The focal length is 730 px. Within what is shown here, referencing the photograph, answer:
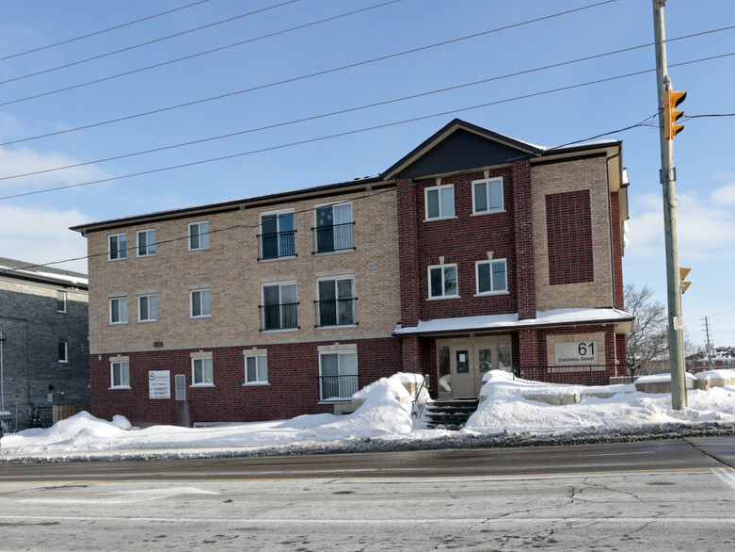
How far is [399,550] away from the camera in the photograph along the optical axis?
675cm

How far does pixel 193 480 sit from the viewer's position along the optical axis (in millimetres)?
13420

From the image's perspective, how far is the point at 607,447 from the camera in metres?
15.0

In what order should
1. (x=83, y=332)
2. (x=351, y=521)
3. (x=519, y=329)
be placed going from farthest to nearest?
1. (x=83, y=332)
2. (x=519, y=329)
3. (x=351, y=521)

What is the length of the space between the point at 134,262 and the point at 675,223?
2420cm

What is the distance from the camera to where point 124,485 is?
13411mm

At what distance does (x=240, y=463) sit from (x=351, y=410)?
9932 millimetres

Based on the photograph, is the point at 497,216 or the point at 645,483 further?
the point at 497,216

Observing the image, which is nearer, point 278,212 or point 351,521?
point 351,521

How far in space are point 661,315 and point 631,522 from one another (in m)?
62.9

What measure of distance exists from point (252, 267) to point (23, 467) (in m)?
12.8

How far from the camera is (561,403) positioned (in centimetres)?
2061

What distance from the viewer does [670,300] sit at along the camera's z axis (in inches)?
700

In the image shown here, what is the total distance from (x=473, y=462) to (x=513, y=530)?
6.58 metres

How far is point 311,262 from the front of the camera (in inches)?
1190

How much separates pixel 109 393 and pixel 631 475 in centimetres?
2817

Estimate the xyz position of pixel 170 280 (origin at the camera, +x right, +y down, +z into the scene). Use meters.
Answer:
(-8.81, 0.19, 32.74)

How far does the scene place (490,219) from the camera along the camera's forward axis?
27144mm

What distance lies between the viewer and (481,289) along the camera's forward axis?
89.6 ft

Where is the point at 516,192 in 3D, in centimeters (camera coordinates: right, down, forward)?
(534, -299, 2628)

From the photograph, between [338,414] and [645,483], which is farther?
[338,414]

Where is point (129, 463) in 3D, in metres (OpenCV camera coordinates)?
(-6.48, 5.11, 19.90)

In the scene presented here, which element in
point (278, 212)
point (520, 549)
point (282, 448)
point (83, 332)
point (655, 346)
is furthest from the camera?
point (655, 346)
